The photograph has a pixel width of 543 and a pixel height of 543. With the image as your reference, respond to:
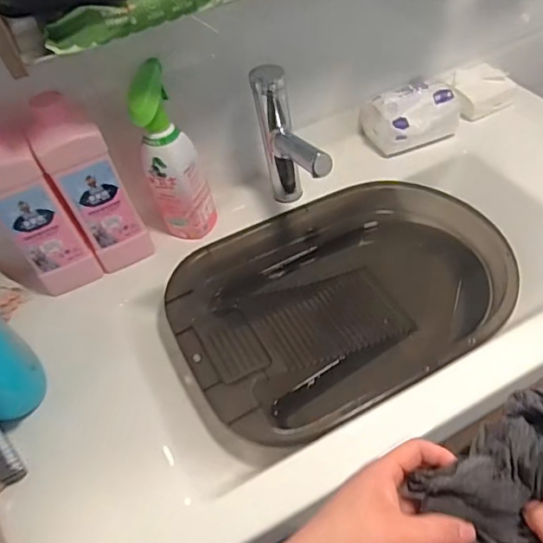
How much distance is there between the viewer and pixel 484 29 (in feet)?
3.029

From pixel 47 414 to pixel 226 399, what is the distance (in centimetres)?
21.8

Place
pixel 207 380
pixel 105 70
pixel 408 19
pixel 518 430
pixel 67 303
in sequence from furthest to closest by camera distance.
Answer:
1. pixel 408 19
2. pixel 67 303
3. pixel 105 70
4. pixel 207 380
5. pixel 518 430

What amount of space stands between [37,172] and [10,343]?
20.1cm

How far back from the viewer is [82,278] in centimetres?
76.1

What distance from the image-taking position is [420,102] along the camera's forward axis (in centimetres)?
83.7

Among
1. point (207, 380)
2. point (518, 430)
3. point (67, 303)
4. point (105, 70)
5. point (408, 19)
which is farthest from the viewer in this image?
point (408, 19)

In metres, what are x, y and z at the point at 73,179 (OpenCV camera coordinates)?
(-0.238, -0.110, 0.659)

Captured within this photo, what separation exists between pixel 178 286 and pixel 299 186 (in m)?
0.252

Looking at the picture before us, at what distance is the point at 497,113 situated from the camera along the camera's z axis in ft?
2.978

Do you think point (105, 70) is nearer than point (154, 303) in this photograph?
Yes

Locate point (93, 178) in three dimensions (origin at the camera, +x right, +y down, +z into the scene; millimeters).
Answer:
(-216, -112, 665)

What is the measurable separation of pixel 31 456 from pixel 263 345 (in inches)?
11.65

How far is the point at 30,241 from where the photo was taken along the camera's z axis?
0.685 metres

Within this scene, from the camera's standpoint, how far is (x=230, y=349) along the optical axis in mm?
657

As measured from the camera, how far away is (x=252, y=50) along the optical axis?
0.794 m

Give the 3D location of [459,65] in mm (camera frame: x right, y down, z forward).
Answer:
(343, -374, 933)

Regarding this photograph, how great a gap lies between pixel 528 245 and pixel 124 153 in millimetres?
599

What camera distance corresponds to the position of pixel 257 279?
0.784 m

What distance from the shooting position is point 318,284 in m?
0.785

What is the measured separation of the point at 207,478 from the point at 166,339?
0.814 ft

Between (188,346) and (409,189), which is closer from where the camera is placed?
(188,346)

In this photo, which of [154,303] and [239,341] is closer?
[239,341]
